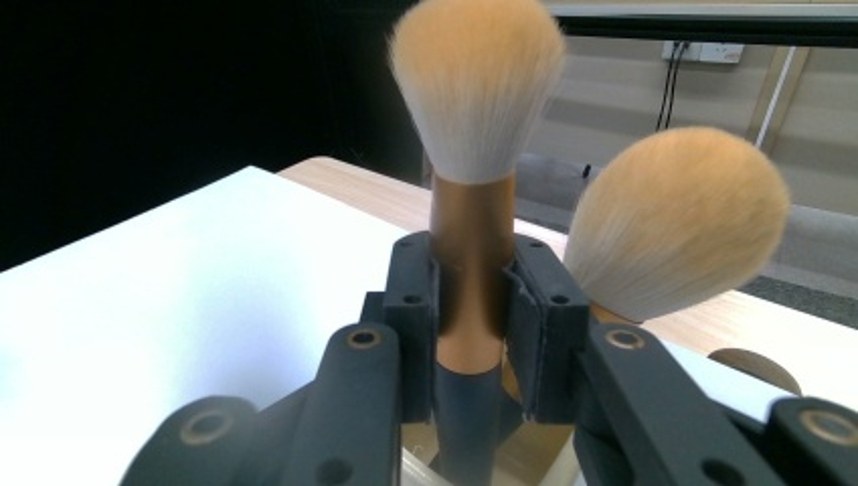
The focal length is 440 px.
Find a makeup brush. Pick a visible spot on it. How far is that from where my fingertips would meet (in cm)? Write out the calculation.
Where the fingertips would meet: pixel (463, 268), depth ≈ 11.2 cm
Makeup brush: pixel (680, 217), depth ≈ 10.1 cm
Ahead = object depth - fingertip depth = 10.1 - 11.2 = -1.1 cm
Right of the fingertips ≈ 4.9 cm
Down from the fingertips ≈ -1.2 cm
Distance = √(ahead² + right² + down²) = √((-1.1)² + 4.9² + (-1.2)²) = 5.2 cm
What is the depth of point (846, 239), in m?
1.146
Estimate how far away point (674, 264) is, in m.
0.104
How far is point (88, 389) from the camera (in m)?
0.280
